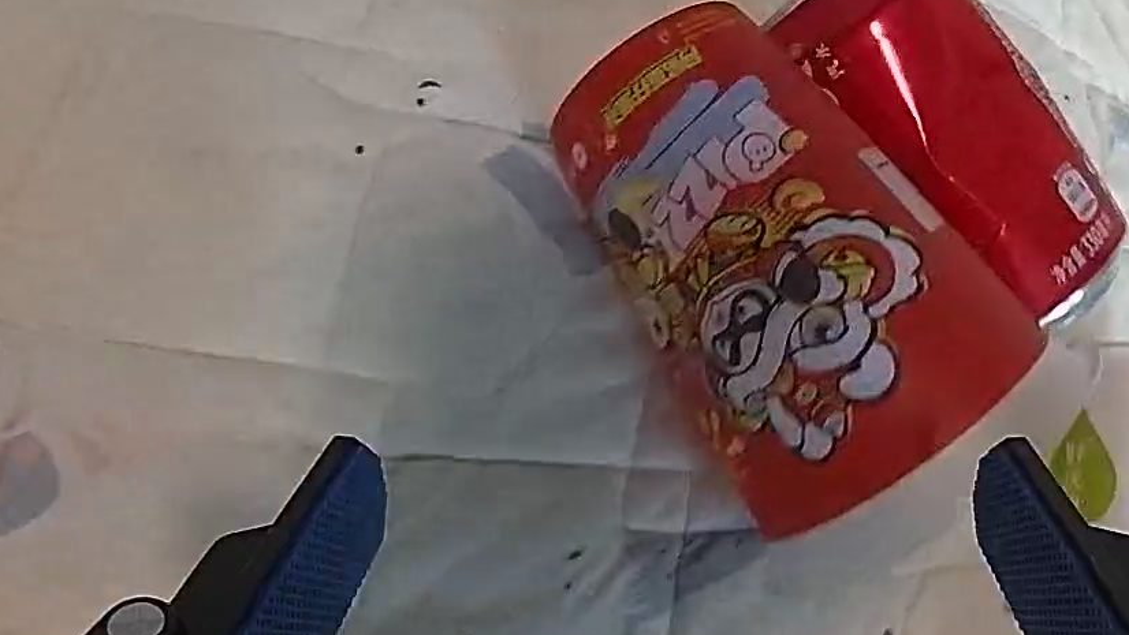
Query: If the camera panned right, would the red printed cup at (783, 269)'s distance from the centre of the view grow?
Result: No
Query: In photo terms, if a rope tied to the red printed cup at (783, 269) is pulled rightwards, does the red printed cup at (783, 269) move away from the centre or toward the centre?
Result: Away from the centre
Query: Turn this picture through a full turn: is the red drink can at (961, 126) then on the left or right of it?
Result: Right
Query: Using the usual image convention with the origin at the top-left corner, which has a greater row index: the red printed cup at (783, 269) or the red drink can at (961, 126)?
Result: The red printed cup
Query: If the photo is cropped starting at the upper edge, would the red drink can at (961, 126) be removed before the red printed cup at (783, 269)?
Result: Yes
